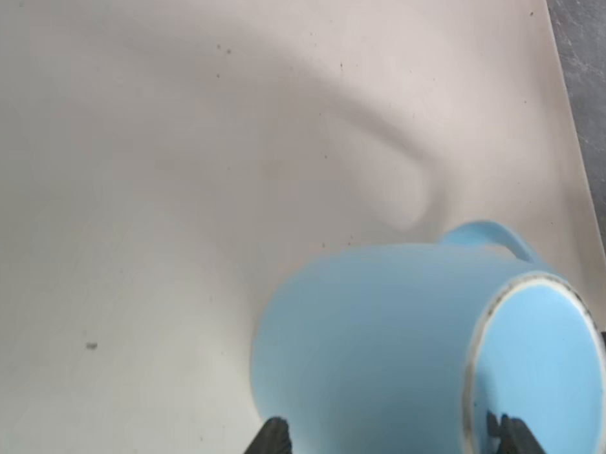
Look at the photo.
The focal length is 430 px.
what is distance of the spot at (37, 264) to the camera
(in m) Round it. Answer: Around 0.16 meters
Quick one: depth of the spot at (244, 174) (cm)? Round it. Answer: Around 18 centimeters
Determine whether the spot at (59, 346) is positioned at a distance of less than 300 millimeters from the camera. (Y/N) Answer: Y
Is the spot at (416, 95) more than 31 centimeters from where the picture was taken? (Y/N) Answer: N
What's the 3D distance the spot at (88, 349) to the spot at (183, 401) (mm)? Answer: Around 35 millimeters
